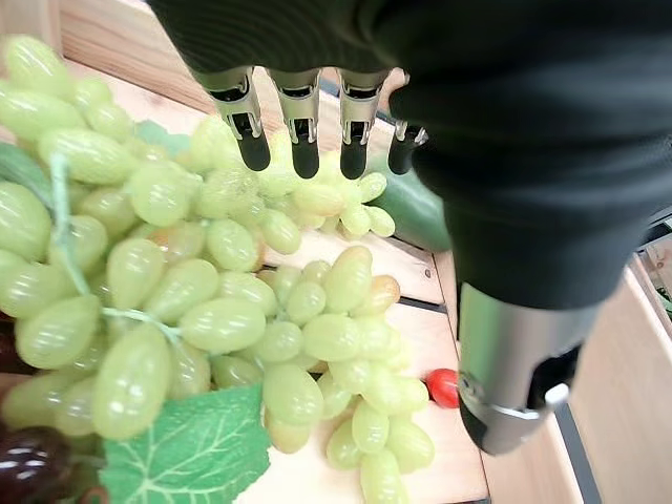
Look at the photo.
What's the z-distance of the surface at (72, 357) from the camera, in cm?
approx. 11 centimetres
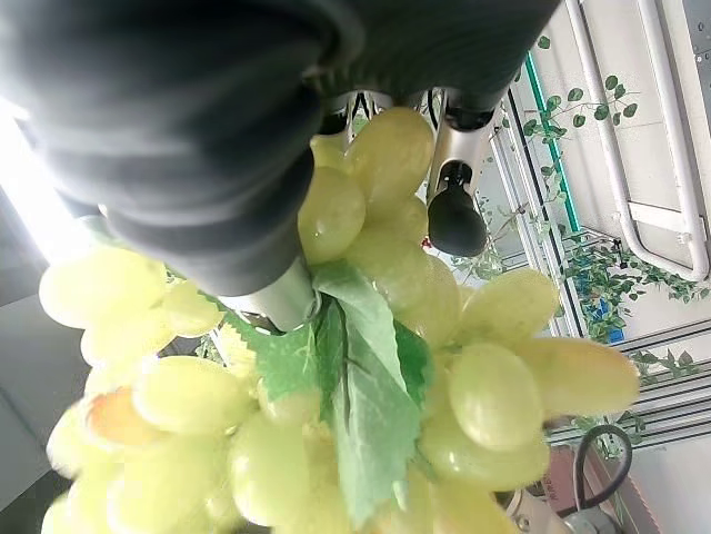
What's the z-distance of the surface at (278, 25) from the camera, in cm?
approx. 5 centimetres
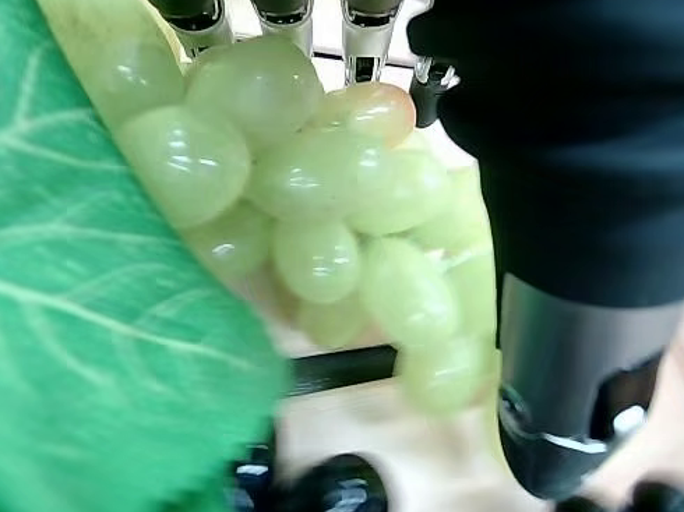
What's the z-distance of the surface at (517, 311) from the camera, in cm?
approx. 7 centimetres
